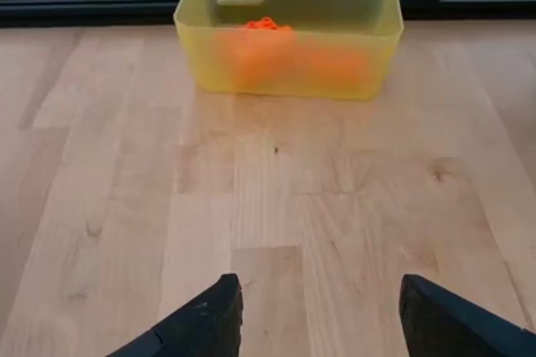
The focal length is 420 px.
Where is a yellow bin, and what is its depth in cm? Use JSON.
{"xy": [295, 43], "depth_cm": 33.0}
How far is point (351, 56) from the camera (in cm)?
33.7
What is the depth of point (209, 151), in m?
0.341
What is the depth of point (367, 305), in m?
0.268
